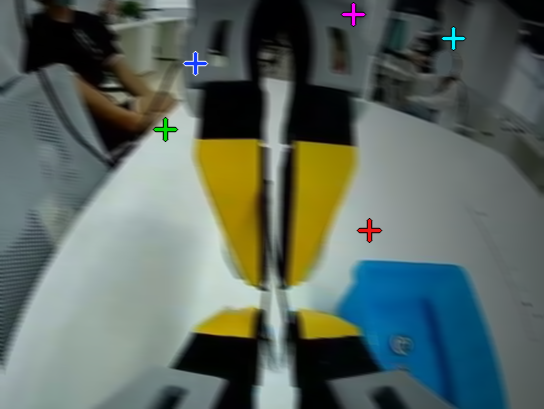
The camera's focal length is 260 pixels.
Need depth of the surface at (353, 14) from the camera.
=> 3.5 inches
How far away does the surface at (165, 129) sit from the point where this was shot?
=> 15.3 inches
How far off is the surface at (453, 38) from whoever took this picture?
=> 116.8 inches
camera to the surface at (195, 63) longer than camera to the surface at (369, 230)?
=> nope
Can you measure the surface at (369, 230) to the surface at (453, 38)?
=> 192.6 inches
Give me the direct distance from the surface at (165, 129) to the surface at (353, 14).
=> 14.4 inches
